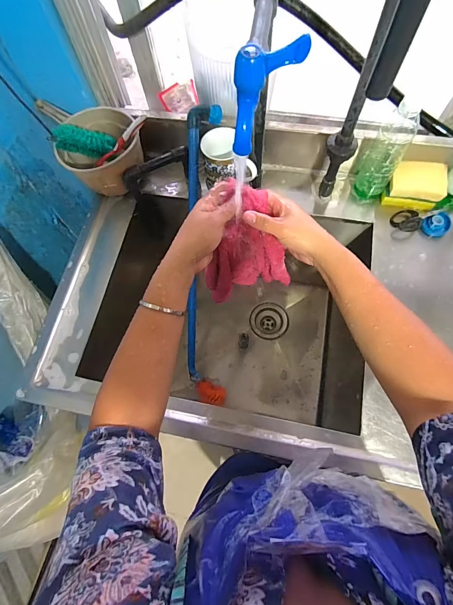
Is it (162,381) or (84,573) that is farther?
(162,381)

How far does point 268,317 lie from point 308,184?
0.457m

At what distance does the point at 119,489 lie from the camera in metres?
0.283

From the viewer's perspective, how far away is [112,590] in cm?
21.5

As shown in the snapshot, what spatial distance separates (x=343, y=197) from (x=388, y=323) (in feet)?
1.572

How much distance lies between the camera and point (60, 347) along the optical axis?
2.035ft

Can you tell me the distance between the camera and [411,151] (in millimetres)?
677

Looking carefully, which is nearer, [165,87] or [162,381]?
[162,381]

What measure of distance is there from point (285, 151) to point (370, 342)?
1.790 feet

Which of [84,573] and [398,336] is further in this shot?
[398,336]

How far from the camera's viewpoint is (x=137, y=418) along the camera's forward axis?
0.352m

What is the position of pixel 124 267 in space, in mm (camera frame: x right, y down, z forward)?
(-225, -78, 696)

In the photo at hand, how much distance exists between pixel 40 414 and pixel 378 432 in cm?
76.6

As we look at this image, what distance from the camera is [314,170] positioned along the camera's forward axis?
0.718 meters

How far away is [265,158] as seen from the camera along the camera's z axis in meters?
0.762

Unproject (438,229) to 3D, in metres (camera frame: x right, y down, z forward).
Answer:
(0.436, -0.149, 0.647)

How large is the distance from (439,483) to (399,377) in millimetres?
102

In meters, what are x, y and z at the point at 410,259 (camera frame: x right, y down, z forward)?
(0.375, -0.087, 0.642)

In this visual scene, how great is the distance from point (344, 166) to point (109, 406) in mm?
676

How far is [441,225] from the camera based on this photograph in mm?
644

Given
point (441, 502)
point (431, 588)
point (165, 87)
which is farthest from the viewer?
point (165, 87)

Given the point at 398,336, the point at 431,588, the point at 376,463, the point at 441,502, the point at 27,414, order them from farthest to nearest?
the point at 27,414, the point at 376,463, the point at 398,336, the point at 441,502, the point at 431,588

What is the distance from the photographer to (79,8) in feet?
1.951
